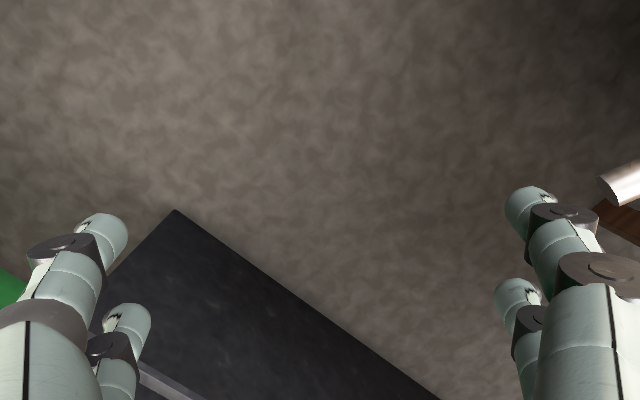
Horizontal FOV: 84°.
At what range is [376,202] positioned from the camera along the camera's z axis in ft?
3.029

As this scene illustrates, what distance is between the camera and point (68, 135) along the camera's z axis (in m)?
0.847

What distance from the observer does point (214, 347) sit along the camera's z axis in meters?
0.656

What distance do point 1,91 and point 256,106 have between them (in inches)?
22.52

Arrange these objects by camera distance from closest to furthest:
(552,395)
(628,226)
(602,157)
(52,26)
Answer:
(552,395)
(52,26)
(628,226)
(602,157)

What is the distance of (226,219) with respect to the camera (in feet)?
3.049

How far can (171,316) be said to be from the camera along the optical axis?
64.1 cm

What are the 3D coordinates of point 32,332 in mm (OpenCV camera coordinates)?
(-51, 23, 64)

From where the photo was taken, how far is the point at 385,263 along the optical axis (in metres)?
0.985

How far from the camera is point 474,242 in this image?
3.181ft

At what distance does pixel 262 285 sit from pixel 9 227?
66.7 cm

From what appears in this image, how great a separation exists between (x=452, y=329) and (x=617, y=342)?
1132mm

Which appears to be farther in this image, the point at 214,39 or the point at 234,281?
the point at 234,281

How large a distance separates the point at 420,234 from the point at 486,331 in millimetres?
396

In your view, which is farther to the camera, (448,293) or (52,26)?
(448,293)

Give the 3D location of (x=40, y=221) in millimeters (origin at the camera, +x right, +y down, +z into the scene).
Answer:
(-715, 55, 919)

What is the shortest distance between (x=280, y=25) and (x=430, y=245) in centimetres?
66.0

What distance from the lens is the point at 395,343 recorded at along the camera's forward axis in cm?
108.0

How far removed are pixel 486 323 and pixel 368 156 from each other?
629mm

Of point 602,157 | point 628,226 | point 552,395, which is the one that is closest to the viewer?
point 552,395

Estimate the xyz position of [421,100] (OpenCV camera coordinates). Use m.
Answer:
(0.237, -0.232, 0.839)

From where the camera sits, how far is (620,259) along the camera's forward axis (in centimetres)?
7.5
